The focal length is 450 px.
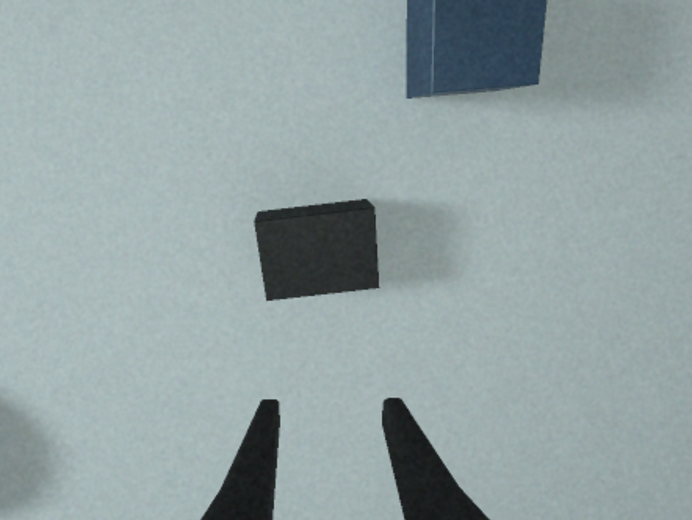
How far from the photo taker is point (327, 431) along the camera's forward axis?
12.94 inches

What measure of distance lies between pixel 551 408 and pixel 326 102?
271 mm

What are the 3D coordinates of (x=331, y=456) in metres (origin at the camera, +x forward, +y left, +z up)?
(0.336, 0.012, -0.152)

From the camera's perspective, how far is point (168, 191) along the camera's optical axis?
0.268 meters

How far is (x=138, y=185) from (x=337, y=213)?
121 mm

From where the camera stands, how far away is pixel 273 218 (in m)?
0.251

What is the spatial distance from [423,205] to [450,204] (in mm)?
17

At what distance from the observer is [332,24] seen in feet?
0.838

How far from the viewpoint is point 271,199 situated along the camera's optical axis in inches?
10.90

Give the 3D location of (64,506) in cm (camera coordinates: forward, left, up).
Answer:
(32.3, 22.3, -19.5)

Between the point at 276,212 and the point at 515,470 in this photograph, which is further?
the point at 515,470

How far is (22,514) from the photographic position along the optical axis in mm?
321

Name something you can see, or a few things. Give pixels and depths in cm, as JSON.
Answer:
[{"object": "cube", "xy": [476, 25], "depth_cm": 21.7}, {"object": "block", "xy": [318, 249], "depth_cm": 25.7}]

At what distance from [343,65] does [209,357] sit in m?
0.202

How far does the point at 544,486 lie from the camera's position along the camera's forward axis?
1.200ft

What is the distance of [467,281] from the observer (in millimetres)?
307
